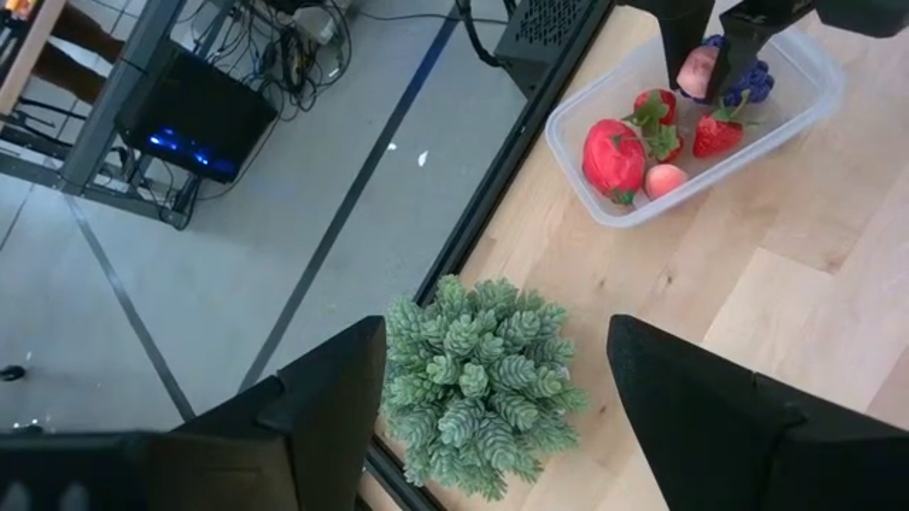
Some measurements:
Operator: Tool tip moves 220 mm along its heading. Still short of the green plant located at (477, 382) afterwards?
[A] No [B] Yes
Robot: [A] No
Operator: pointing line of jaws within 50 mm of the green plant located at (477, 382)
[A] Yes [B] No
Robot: [B] No
